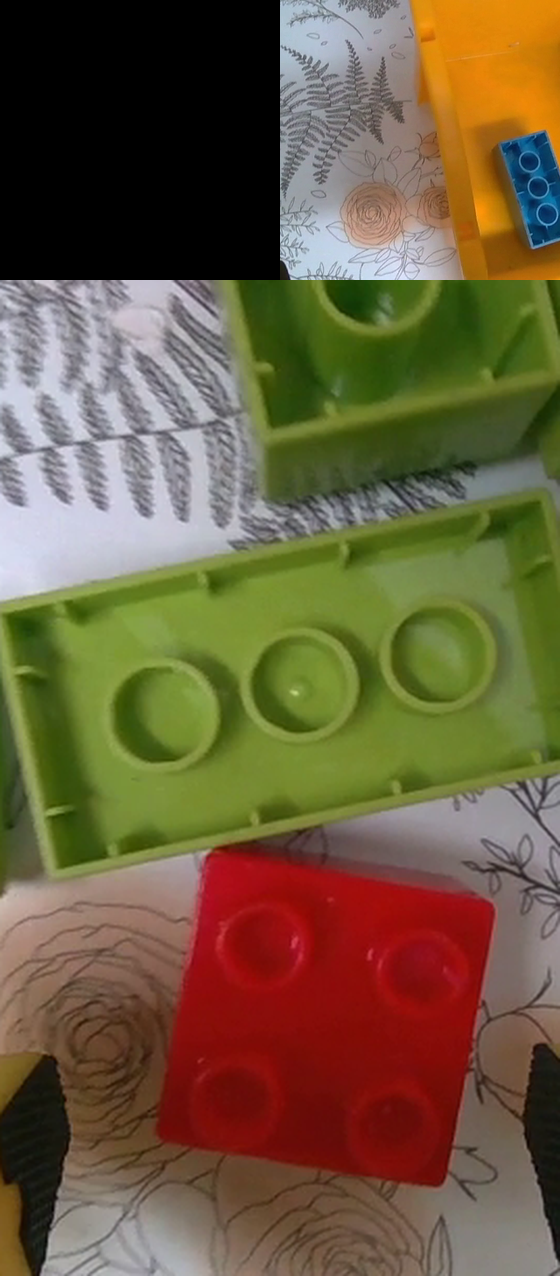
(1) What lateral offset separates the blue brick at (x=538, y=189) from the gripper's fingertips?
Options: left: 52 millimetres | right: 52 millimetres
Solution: right: 52 millimetres
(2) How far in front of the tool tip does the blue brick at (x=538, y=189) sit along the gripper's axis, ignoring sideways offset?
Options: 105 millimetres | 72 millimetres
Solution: 105 millimetres
